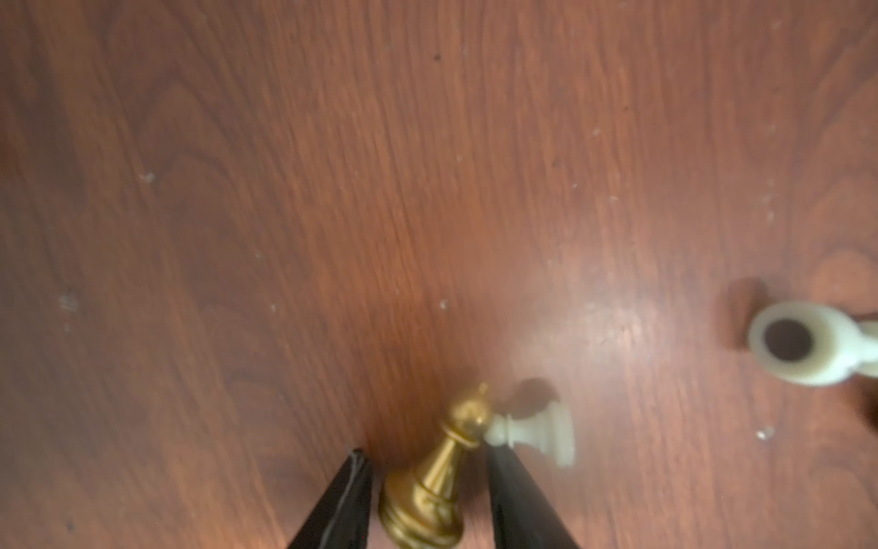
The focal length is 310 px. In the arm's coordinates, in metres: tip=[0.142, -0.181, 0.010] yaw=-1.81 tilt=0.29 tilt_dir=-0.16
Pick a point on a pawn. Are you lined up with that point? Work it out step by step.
Pawn: at (532, 434)
Where the gripper would land: (434, 451)
Offset right in the picture ~ 0.032 m
Offset up in the picture ~ 0.002 m
Picture right, in the arm's axes = (cos(yaw), sin(yaw)) = (cos(-1.81), sin(-1.81)) = (-0.237, -0.972)
Picture up, in the arm's axes = (-sin(yaw), cos(yaw)) = (0.972, -0.237)
Move = offset right * picture right + offset up * picture up = 0.032 * (-0.237, -0.972) + 0.002 * (0.972, -0.237) = (-0.006, -0.032) m
Target = tip + move = (0.142, -0.181) + (-0.006, -0.032) = (0.136, -0.213) m
Length of the move = sqrt((-0.006)**2 + (-0.032)**2) = 0.033 m
Lined up (within 0.02 m)? 0.033 >= 0.02, so no
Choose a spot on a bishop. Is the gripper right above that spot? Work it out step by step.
Bishop: at (436, 484)
Where the gripper would land: (434, 451)
Offset right in the picture ~ 0.000 m
Offset up in the picture ~ -0.005 m
Picture right, in the arm's axes = (cos(yaw), sin(yaw)) = (cos(-1.81), sin(-1.81)) = (-0.237, -0.972)
Picture up, in the arm's axes = (-sin(yaw), cos(yaw)) = (0.972, -0.237)
Move = offset right * picture right + offset up * picture up = 0.000 * (-0.237, -0.972) + (-0.005) * (0.972, -0.237) = (-0.005, 0.001) m
Target = tip + move = (0.142, -0.181) + (-0.005, 0.001) = (0.137, -0.180) m
Length of the move = sqrt((-0.005)**2 + 0.001**2) = 0.005 m
Lined up (within 0.02 m)? 0.005 < 0.02, so yes
